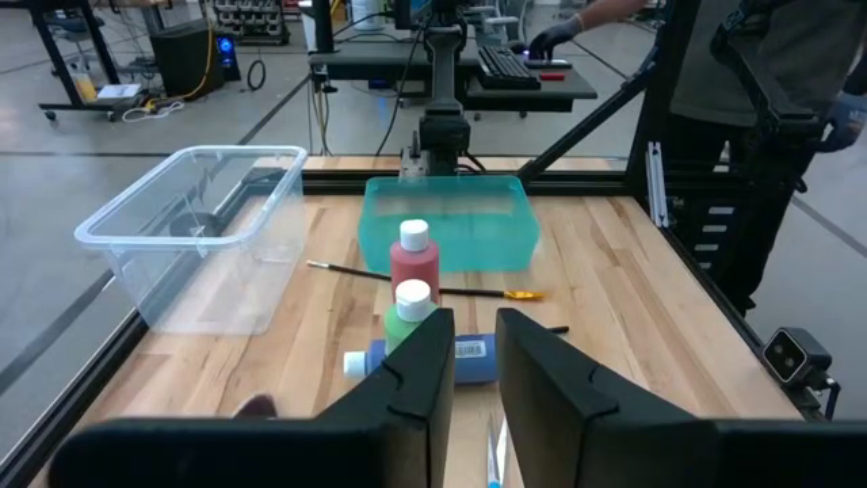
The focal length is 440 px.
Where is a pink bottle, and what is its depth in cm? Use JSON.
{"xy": [413, 250], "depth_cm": 42.4}
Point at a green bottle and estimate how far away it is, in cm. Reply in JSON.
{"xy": [413, 305], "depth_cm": 33.4}
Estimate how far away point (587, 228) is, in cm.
72.8
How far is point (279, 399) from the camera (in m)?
0.453
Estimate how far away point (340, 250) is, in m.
0.678
